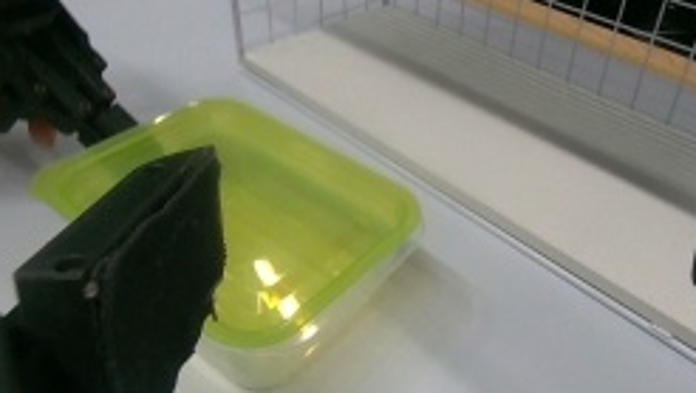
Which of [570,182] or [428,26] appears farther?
[428,26]

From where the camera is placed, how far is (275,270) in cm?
30.1

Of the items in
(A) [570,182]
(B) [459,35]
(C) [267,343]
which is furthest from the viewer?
(B) [459,35]

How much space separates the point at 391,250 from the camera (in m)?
0.256

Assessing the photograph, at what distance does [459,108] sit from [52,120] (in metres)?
0.238

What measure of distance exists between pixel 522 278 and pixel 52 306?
0.268 metres

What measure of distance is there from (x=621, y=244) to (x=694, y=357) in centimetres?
6.3

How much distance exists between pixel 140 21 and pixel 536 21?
347mm

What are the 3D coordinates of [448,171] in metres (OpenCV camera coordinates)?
(0.058, -0.015, 0.352)

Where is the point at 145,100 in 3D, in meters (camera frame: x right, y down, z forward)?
(-0.139, -0.067, 0.435)

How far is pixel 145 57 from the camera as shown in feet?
1.589

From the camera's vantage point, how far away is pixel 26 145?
0.393 meters

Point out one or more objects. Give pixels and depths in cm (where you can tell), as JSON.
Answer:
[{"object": "white wire rack", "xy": [680, 29]}, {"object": "container", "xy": [256, 213], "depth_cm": 33.0}]

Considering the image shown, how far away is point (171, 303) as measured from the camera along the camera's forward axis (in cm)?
8.1

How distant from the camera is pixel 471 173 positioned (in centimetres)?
35.0

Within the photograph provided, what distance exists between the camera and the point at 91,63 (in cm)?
34.2

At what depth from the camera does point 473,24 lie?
1.704 feet

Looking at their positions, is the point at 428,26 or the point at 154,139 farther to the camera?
the point at 428,26
